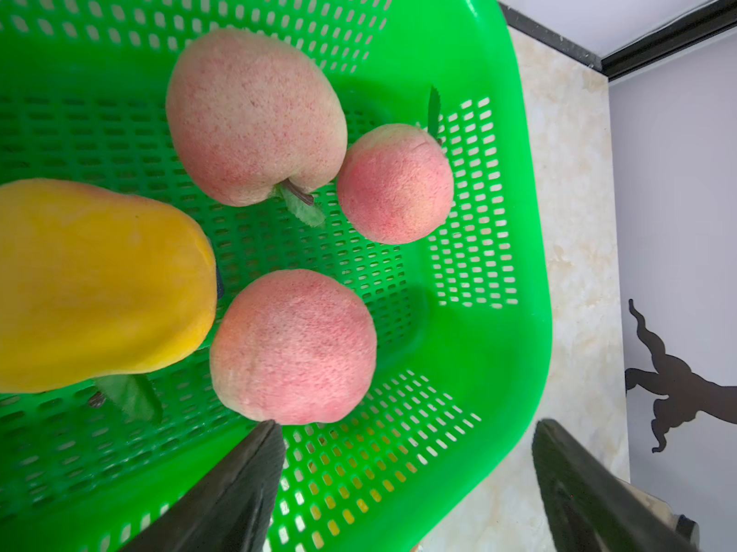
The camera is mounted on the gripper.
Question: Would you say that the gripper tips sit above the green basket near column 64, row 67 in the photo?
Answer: No.

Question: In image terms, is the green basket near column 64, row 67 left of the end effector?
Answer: Yes

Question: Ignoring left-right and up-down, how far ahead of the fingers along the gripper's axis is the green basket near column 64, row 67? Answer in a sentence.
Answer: The approach-axis offset between the TCP and the green basket near column 64, row 67 is 98 millimetres.

